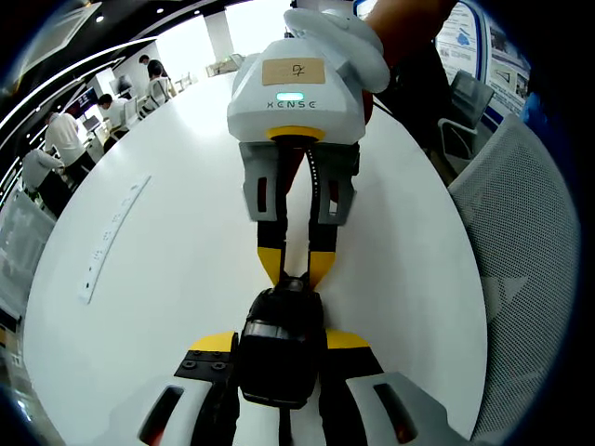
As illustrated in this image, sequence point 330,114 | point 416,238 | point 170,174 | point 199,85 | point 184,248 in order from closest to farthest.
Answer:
point 330,114
point 416,238
point 184,248
point 170,174
point 199,85

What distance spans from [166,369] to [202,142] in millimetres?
427

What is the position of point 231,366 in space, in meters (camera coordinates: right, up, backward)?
(-0.023, -0.057, -0.069)

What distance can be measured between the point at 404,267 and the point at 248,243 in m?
0.173

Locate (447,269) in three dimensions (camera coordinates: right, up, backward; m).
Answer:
(0.186, -0.040, -0.167)

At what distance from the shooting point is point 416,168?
0.861ft

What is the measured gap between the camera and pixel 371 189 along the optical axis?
243 mm

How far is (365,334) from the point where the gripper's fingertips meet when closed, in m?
0.082

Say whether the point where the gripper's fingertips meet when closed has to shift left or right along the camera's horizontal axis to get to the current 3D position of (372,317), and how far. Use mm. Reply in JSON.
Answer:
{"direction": "right", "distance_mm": 76}

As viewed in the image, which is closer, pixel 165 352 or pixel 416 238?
pixel 165 352

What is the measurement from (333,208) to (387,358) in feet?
0.465

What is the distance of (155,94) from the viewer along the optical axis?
5.976 feet

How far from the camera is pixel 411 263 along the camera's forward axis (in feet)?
0.590

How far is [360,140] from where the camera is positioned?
31.5 cm

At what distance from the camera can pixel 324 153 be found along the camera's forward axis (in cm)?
12.8

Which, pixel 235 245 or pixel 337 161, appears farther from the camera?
pixel 235 245

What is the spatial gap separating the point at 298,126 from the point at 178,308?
204 mm

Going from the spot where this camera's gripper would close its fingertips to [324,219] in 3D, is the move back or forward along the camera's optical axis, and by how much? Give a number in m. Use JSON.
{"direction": "forward", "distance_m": 0.031}

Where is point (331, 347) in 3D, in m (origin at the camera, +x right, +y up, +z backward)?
(0.022, -0.054, -0.083)

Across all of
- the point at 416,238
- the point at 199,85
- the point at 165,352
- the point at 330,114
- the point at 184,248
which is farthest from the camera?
the point at 199,85

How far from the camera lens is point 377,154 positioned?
287mm

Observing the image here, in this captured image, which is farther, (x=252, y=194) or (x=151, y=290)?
(x=151, y=290)

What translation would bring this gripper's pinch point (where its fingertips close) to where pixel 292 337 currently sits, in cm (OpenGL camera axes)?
(0.0, 1.0, 3.0)

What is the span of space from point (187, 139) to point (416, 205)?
0.504m

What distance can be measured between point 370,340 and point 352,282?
0.196 ft

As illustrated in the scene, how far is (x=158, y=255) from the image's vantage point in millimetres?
222

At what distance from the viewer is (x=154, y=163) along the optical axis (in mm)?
375
